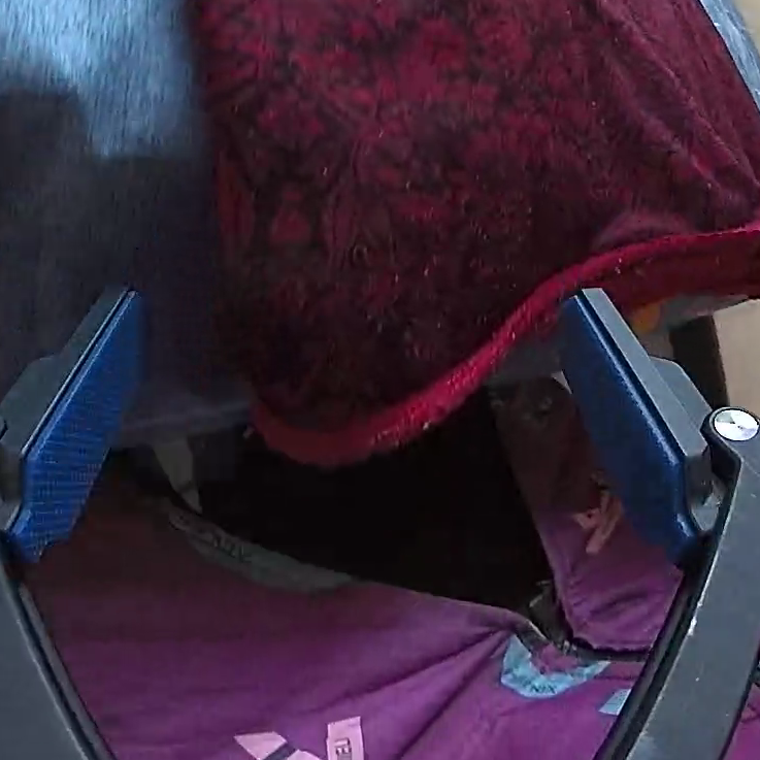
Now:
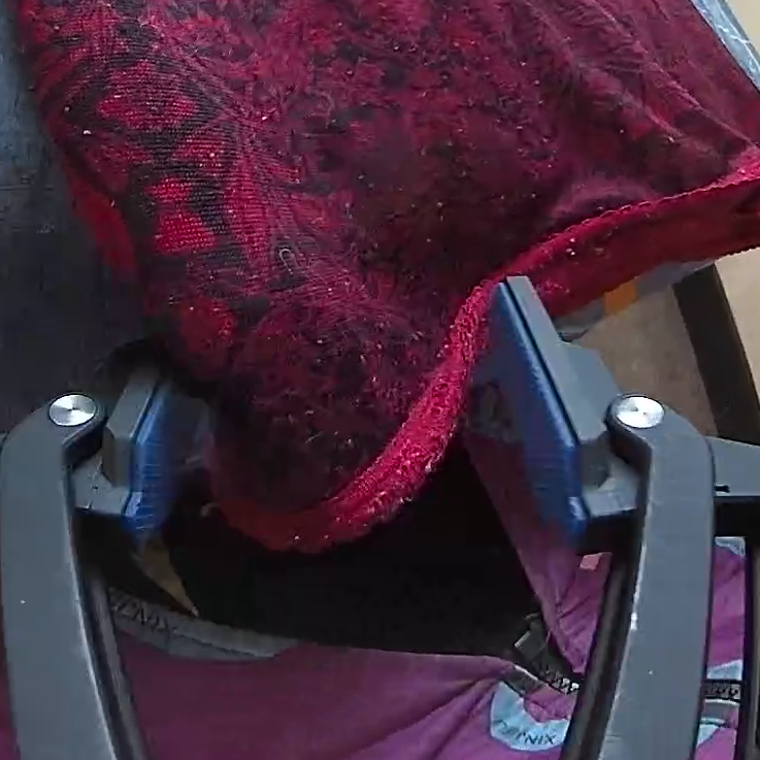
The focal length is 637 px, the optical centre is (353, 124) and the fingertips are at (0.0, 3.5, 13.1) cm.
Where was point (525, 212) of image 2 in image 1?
[585, 230]
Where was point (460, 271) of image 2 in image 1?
[534, 270]
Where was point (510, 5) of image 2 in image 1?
[590, 52]
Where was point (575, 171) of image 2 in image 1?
[626, 202]
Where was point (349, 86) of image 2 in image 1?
[471, 101]
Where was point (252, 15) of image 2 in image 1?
[384, 44]
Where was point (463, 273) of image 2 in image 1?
[535, 272]
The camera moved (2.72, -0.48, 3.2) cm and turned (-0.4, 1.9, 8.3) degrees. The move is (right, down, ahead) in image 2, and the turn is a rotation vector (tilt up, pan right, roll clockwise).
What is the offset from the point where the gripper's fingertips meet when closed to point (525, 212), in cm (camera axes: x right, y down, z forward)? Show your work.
In image 1: (585, 230)
Lens distortion: too large to triangulate
Estimated depth ~ 18.4 cm
Right of the camera = (x - centre x) * depth / focal length = (525 - 353) * 18.4 / 637 = 5.0 cm
Down from the camera = (y - centre y) * depth / focal length = (212 - 124) * 18.4 / 637 = 2.5 cm
Offset = (right, down, depth) - fingertips = (5.0, 2.5, 18.4) - (0.0, 3.5, 13.1) = (5.0, -1.0, 5.3) cm
If I closed now, would that point be between the fingertips? no
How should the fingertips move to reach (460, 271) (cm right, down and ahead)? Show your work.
In image 1: (534, 270)
Lens distortion: too large to triangulate
Estimated depth ~ 16.1 cm
Right of the camera = (x - centre x) * depth / focal length = (460 - 353) * 16.1 / 637 = 2.7 cm
Down from the camera = (y - centre y) * depth / focal length = (271 - 124) * 16.1 / 637 = 3.7 cm
Offset = (right, down, depth) - fingertips = (2.7, 3.7, 16.1) - (0.0, 3.5, 13.1) = (2.7, 0.2, 3.0) cm
If I closed now, would that point be between the fingertips? no
